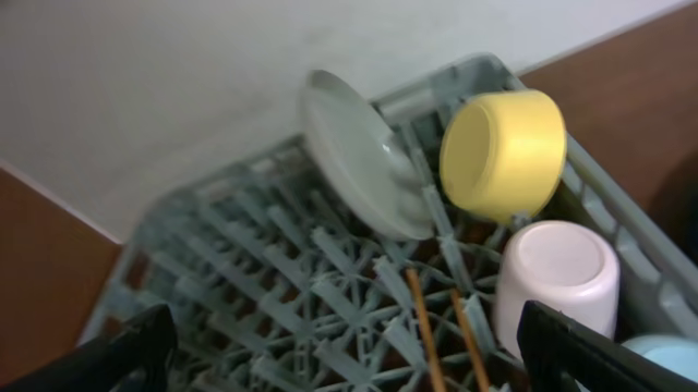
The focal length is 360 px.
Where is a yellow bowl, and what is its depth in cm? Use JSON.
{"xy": [505, 139], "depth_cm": 26.3}
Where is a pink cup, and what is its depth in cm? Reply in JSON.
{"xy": [561, 270], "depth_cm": 19.7}
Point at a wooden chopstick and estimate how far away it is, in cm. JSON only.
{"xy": [412, 279], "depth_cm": 33.2}
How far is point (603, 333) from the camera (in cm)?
20.2
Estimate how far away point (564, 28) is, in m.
0.460
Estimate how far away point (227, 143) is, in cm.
54.4
